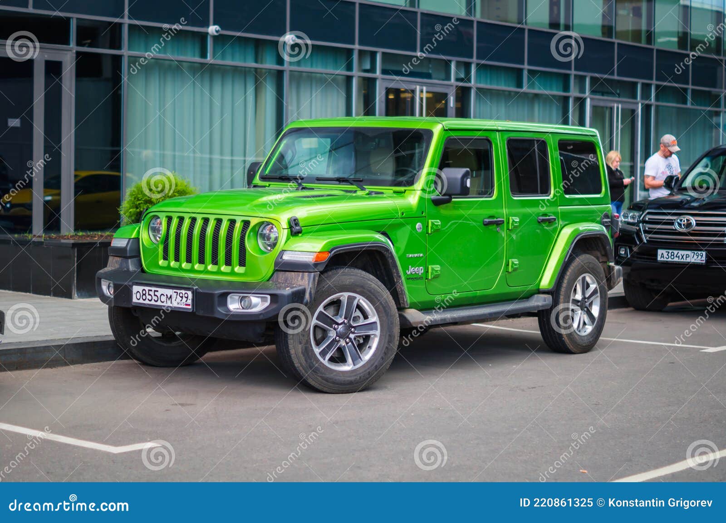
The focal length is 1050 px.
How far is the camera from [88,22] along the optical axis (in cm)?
1439

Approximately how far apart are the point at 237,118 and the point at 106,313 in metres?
6.50

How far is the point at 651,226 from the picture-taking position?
480 inches

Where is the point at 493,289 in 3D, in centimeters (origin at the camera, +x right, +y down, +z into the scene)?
(106, 23, 855)

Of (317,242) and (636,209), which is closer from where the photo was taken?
(317,242)

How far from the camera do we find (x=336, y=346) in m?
7.30

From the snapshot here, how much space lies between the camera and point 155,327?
7793 mm

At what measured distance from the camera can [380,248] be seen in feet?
24.5

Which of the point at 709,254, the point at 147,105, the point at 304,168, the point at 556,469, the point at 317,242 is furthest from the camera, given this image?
the point at 147,105

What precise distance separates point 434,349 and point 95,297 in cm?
460

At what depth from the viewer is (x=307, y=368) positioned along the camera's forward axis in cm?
715

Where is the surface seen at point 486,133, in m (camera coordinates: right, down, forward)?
(1.02, -1.06, 8.68)

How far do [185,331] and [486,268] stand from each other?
248 centimetres

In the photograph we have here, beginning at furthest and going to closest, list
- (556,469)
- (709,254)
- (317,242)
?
1. (709,254)
2. (317,242)
3. (556,469)

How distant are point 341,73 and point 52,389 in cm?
1118

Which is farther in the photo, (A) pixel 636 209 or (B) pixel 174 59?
(B) pixel 174 59

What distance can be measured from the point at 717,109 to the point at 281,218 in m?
21.6

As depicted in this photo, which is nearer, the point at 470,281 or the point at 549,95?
the point at 470,281

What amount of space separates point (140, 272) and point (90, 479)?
111 inches

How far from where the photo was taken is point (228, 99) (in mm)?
16219

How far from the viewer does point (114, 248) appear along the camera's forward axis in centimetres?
791

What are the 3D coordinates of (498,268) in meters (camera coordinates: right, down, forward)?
(1.10, 0.06, 8.58)

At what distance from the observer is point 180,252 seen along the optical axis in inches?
298
